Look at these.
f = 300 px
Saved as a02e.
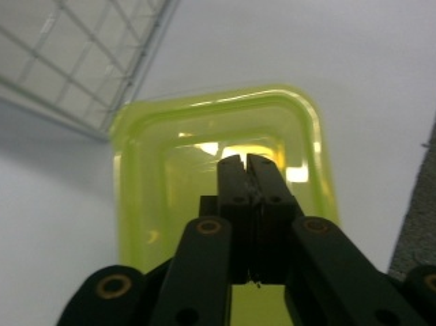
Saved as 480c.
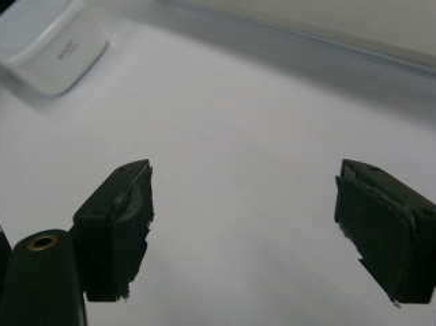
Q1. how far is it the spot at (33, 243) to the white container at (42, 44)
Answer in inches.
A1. 12.8 inches

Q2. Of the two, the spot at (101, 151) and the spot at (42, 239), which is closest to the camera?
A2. the spot at (42, 239)

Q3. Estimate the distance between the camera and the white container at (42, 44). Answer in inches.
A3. 12.5 inches

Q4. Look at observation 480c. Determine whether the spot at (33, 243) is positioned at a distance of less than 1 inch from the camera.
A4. no

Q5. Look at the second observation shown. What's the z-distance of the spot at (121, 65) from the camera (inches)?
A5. 13.4 inches

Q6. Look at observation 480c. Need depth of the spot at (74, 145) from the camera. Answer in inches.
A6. 11.9 inches

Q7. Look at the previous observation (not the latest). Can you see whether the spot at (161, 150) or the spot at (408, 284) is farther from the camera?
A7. the spot at (161, 150)

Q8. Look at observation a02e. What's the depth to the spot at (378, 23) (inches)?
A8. 8.4 inches

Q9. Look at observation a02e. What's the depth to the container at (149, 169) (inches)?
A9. 8.0 inches

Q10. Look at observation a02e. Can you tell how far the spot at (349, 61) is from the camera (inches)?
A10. 8.2 inches

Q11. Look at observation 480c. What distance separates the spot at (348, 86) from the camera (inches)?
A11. 9.0 inches

